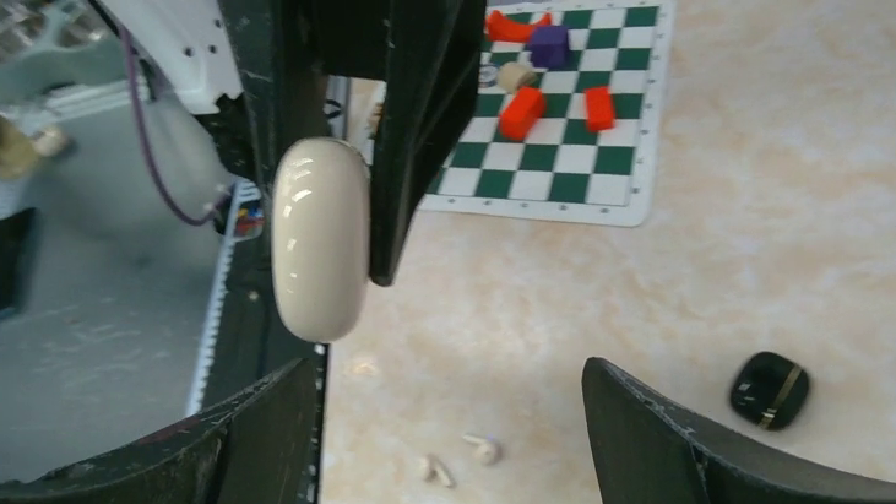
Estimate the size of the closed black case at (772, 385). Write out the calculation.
Physical size: about 5.1 cm
Edge pixels: (751, 422), (788, 360)
Size in the image = sqrt((788 - 751)^2 + (422 - 360)^2) = 72 px
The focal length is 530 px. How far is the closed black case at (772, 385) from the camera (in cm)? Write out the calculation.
Depth = focal length * physical size / size in the image = 530 * 5.1 / 72 = 37.5 cm
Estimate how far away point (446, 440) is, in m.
0.414
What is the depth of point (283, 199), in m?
0.126
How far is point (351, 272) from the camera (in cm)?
13.3
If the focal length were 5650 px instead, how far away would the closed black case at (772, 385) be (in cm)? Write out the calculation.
Depth = focal length * physical size / size in the image = 5650 * 5.1 / 72 = 400.2 cm
